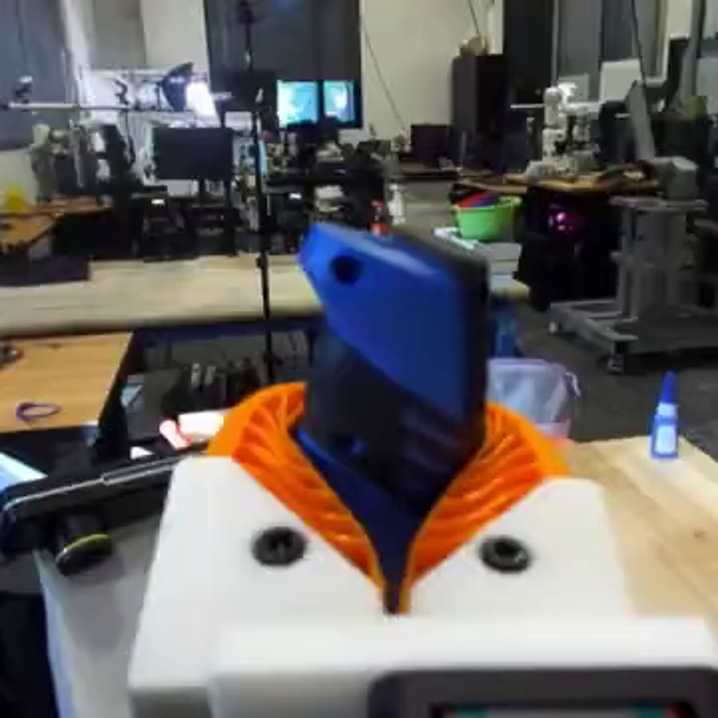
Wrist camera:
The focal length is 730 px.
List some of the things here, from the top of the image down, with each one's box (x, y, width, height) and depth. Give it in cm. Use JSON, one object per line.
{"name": "black speaker", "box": [451, 54, 60, 80], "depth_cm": 556.7}
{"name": "computer monitor", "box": [626, 80, 32, 82], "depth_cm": 389.4}
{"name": "computer monitor", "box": [154, 128, 79, 53], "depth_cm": 396.9}
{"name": "blue glue bottle", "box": [650, 371, 28, 88], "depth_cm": 94.7}

